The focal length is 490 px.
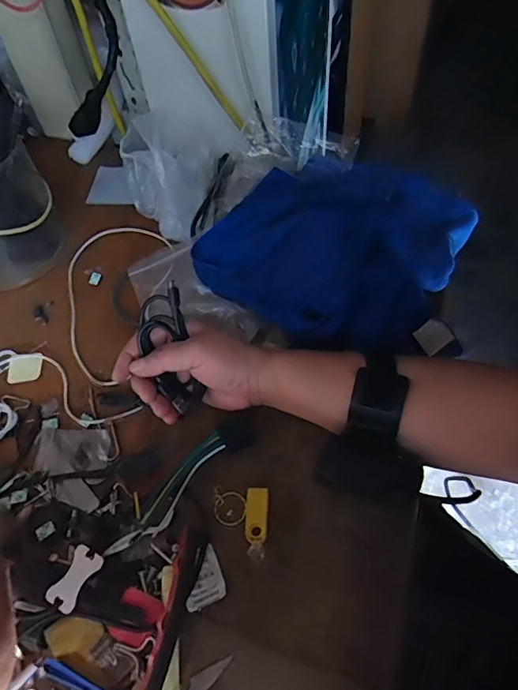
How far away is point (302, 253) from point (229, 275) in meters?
0.071

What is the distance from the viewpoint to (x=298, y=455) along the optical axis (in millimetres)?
386

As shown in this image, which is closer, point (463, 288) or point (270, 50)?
point (270, 50)

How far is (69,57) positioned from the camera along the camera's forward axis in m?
0.572

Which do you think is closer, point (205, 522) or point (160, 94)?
point (205, 522)

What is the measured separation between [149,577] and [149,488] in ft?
0.218

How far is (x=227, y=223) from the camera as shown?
0.471 metres

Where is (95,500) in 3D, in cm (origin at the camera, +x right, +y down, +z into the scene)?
(-12.8, 12.2, 38.5)

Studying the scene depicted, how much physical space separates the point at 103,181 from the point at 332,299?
0.349m

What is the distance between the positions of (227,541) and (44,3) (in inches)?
22.57

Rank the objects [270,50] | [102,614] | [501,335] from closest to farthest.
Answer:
[102,614] → [270,50] → [501,335]

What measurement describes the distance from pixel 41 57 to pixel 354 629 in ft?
2.130

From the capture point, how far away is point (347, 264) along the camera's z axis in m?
0.430

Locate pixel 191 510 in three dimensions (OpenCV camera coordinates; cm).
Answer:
(-5.2, 12.7, 37.7)

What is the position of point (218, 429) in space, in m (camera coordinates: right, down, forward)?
(-0.034, 0.070, 0.407)

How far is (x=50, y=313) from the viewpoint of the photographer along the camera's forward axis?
1.621 ft

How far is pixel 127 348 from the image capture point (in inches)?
15.34

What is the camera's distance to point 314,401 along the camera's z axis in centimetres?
36.8

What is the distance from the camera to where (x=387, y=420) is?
344 mm

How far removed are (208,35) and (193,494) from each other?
1.430 ft

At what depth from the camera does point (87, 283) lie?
19.96 inches

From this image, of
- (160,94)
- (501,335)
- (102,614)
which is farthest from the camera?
(501,335)

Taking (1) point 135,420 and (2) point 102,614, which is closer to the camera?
(2) point 102,614
